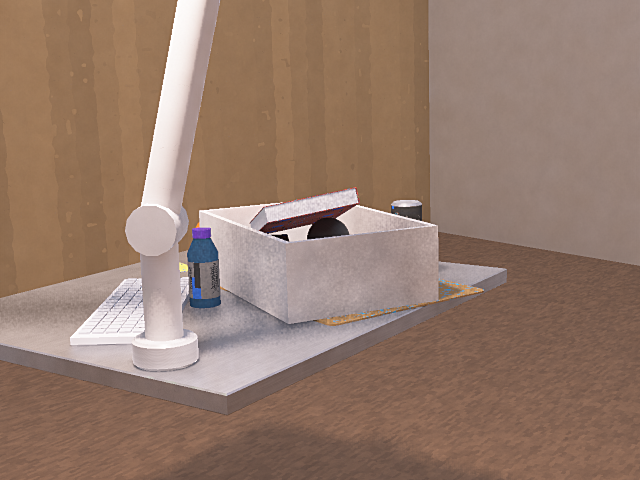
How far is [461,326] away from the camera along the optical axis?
12.938 feet

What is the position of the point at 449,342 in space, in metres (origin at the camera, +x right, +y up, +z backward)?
(0.497, -0.394, -3.729)

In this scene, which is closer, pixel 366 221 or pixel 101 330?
pixel 101 330

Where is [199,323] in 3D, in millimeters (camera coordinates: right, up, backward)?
(-180, -125, -1450)

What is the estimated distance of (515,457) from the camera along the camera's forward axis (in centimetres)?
264.8

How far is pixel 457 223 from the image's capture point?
233.99 inches

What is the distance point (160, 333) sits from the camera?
123.5 centimetres

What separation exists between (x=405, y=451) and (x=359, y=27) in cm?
339.6

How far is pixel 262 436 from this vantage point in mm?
2851

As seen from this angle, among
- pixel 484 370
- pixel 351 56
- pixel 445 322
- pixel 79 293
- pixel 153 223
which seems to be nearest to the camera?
pixel 153 223

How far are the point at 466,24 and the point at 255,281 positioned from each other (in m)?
4.45

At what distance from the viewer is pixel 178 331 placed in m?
1.25

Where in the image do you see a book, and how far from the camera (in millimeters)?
(304, 211), 1531 millimeters

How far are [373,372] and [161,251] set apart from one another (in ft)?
7.46

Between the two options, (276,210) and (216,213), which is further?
(216,213)

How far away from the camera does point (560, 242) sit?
5.34m

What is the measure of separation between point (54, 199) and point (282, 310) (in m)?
3.38

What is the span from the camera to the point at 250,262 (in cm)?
153.3
